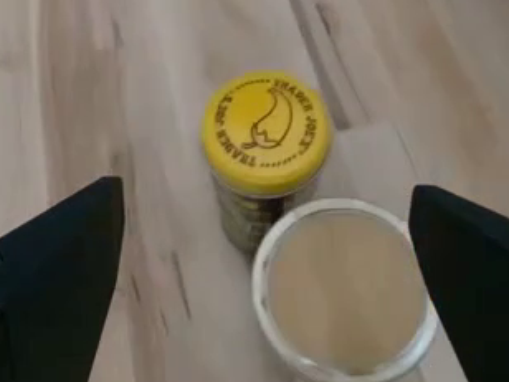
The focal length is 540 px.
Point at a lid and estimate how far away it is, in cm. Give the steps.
Location: (268, 131)
Edges: (202, 133), (331, 133)
Size in pixels = 331 - 202 = 129 px
True size ≈ 4.7 cm
Distance = focal length * true size / size in pixels = 540 * 4.7 / 129 = 19.7 cm
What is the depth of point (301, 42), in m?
0.348
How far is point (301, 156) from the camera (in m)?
0.191
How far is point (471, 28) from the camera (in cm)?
34.2
